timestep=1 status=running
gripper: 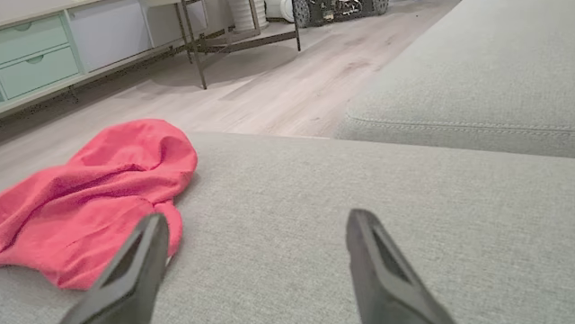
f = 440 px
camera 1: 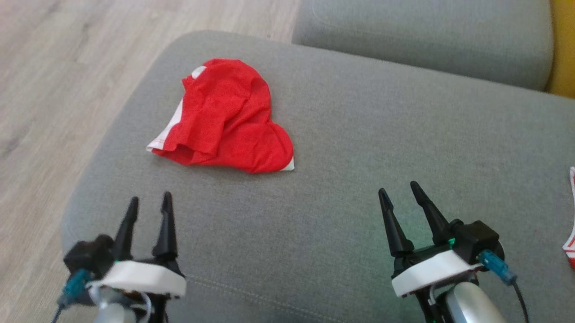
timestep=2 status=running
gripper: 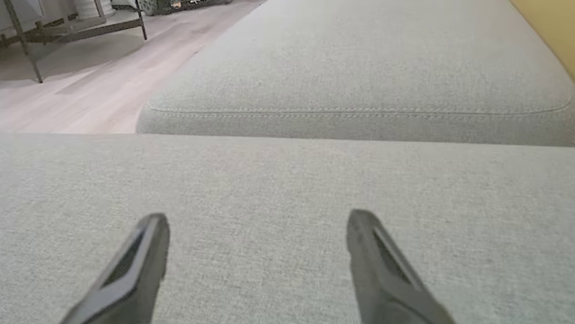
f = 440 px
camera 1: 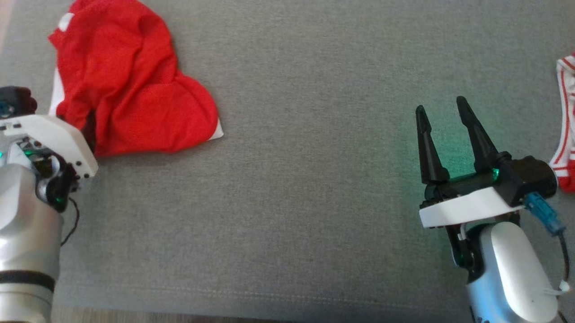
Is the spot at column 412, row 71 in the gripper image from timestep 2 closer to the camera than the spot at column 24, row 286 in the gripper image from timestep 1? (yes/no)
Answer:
no
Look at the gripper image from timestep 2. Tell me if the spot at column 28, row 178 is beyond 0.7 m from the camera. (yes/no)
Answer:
no
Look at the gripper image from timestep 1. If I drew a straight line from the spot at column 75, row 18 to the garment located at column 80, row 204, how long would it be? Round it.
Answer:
approx. 2.2 m
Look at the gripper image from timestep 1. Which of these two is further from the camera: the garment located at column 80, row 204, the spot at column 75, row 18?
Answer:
the spot at column 75, row 18
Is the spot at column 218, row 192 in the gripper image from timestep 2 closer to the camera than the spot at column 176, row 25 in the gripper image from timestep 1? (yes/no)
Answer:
yes
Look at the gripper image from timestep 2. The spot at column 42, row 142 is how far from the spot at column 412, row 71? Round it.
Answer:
approx. 0.4 m
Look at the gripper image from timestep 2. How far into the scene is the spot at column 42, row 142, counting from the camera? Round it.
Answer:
approx. 0.4 m
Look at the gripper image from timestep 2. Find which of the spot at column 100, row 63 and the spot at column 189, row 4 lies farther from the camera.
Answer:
the spot at column 189, row 4
